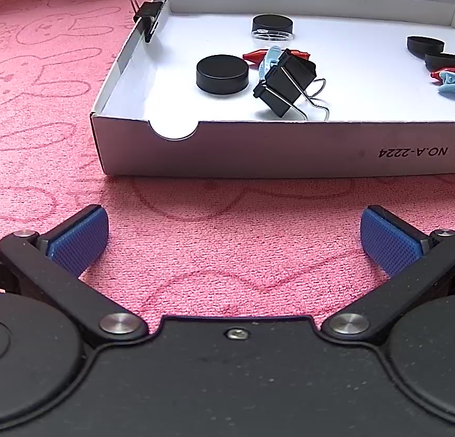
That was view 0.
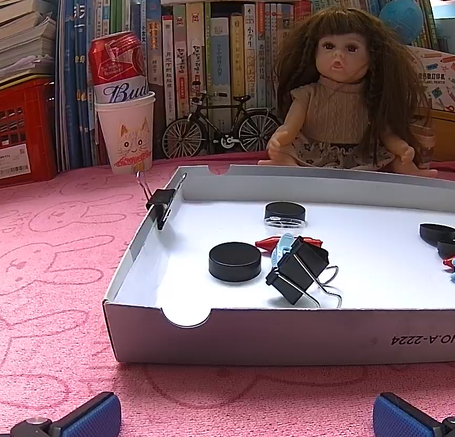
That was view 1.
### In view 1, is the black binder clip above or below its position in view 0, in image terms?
below

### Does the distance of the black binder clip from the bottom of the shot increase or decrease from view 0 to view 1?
decrease

